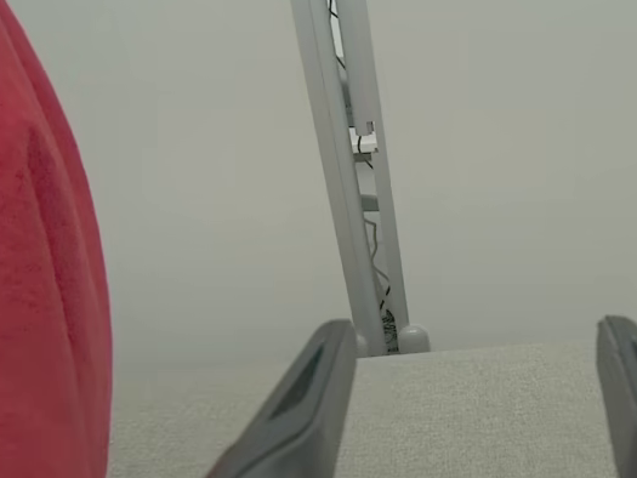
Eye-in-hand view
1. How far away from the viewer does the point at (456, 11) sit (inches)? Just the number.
24.4
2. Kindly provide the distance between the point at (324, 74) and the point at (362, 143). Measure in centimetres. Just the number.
8.2
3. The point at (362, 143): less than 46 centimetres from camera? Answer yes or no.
no
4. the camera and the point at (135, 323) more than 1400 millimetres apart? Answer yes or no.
no
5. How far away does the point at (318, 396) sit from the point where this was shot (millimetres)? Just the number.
87
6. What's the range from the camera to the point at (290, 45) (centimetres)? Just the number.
66.2
